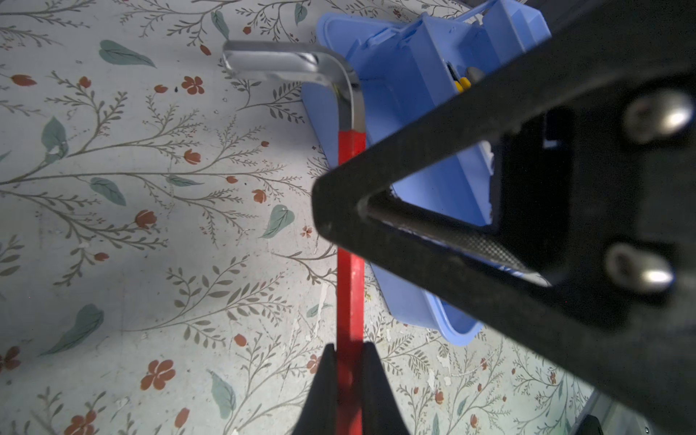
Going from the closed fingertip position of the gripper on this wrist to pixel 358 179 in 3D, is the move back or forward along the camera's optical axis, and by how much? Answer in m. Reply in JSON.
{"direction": "back", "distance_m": 0.032}

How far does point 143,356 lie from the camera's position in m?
0.151

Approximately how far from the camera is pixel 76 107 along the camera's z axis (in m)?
0.162

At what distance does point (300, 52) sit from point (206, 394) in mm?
195

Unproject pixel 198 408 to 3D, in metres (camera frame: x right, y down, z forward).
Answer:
(-0.097, 0.115, 0.158)

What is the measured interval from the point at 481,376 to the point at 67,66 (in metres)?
0.457

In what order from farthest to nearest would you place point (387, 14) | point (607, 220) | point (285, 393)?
point (387, 14)
point (285, 393)
point (607, 220)

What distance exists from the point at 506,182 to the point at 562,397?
1.461 feet

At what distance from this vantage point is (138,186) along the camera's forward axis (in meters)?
0.169

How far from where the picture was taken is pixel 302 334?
0.200 m

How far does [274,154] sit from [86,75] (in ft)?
0.433

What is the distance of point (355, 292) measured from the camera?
0.290 ft

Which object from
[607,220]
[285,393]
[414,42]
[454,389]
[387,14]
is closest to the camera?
[607,220]

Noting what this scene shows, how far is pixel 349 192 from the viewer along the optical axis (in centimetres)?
6.4

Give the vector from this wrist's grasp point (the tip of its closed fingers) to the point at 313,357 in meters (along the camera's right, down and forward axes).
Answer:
(-0.028, 0.055, 0.105)

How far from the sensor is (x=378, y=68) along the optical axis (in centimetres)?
28.6

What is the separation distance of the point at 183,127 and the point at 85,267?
0.108 m

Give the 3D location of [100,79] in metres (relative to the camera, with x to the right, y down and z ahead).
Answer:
(-0.175, -0.091, 0.172)

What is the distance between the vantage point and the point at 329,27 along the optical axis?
200mm

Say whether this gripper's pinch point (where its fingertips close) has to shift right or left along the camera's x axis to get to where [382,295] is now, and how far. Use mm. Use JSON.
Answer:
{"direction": "right", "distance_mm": 35}

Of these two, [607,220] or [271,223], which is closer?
[607,220]

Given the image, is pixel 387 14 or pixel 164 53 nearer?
pixel 164 53

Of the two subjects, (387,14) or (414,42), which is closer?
(414,42)

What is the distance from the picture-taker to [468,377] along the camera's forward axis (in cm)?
27.7

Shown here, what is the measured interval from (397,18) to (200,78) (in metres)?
0.318

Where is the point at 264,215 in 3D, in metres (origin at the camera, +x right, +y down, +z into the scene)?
(-0.071, -0.002, 0.207)

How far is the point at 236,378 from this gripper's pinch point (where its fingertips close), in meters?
0.122
